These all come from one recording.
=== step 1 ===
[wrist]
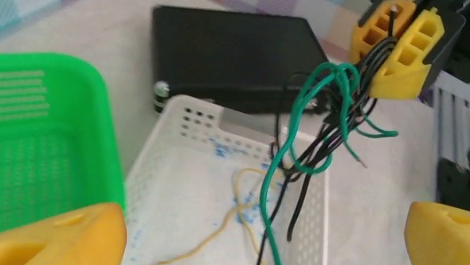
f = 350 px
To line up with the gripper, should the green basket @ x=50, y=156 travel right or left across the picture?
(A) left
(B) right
B
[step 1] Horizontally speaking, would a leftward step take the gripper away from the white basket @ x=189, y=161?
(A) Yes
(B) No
B
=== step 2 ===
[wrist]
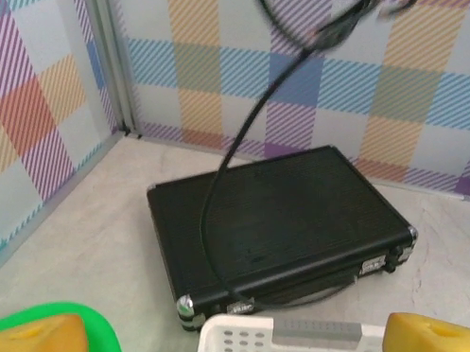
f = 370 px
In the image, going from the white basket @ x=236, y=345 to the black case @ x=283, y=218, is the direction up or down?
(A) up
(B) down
A
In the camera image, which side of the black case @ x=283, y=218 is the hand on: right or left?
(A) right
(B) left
B
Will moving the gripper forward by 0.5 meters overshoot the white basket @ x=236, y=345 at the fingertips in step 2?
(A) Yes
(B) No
A
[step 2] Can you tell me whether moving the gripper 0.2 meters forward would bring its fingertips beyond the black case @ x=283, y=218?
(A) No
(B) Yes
A
